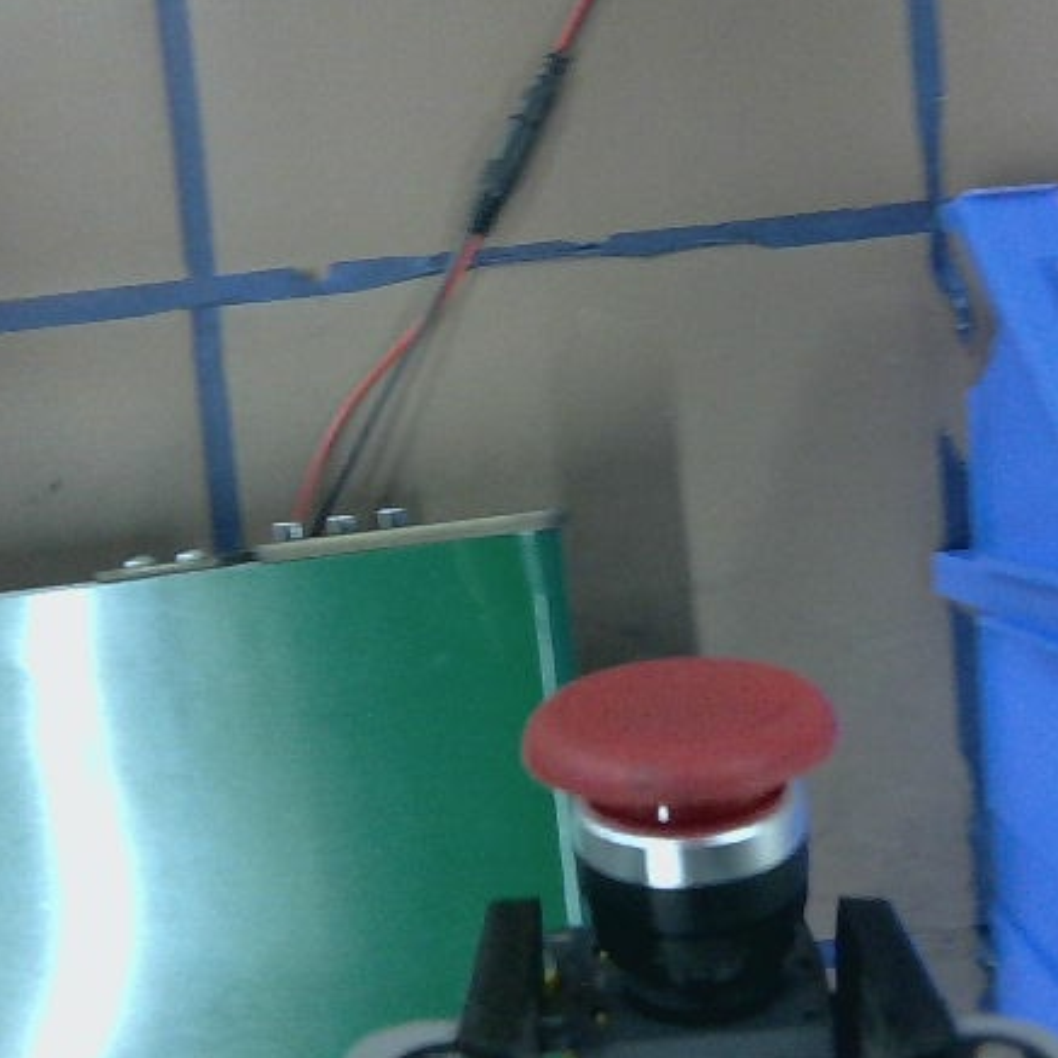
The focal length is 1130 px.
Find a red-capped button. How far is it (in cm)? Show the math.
Location: (662, 742)
Opposite edges: (524, 740), (834, 740)
Apparent span = 834 - 524 = 310 px
True span ~ 3.9 cm
Distance from the camera = focal length * true span / apparent span = 1130 * 3.9 / 310 = 14.2 cm
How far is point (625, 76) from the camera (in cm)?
35.8
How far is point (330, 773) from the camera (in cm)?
30.7
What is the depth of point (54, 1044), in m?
0.311
